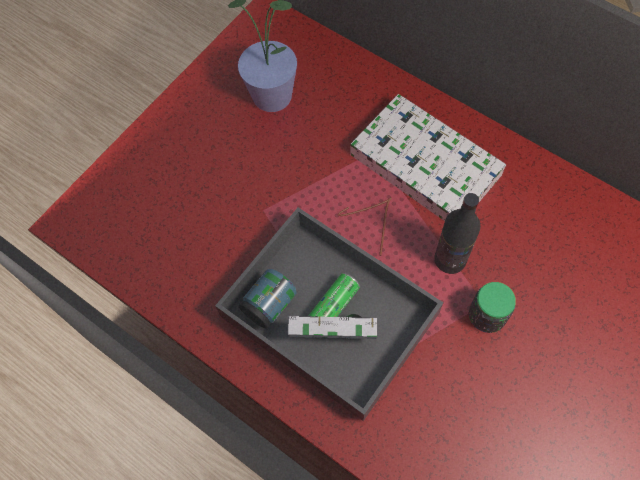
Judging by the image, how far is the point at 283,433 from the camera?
88.02 inches

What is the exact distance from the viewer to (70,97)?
9.155 ft

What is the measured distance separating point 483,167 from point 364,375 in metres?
0.58

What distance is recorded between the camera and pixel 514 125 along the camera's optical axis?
1826 millimetres

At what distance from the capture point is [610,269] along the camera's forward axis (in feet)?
5.45

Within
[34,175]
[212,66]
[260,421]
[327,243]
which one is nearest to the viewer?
[327,243]

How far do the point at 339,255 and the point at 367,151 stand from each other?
0.27m

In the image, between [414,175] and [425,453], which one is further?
[414,175]

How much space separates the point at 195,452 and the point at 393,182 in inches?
42.69

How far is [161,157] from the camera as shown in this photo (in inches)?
71.76

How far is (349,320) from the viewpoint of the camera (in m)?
1.52

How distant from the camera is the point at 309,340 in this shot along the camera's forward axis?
160.8 cm

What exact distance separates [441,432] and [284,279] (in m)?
0.47

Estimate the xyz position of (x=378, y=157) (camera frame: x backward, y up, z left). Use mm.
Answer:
(-1741, 201, -142)

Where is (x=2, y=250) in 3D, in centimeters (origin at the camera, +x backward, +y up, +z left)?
(-119.9, -1.8, 53.2)

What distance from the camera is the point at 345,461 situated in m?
1.50

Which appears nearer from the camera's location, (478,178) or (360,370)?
(360,370)
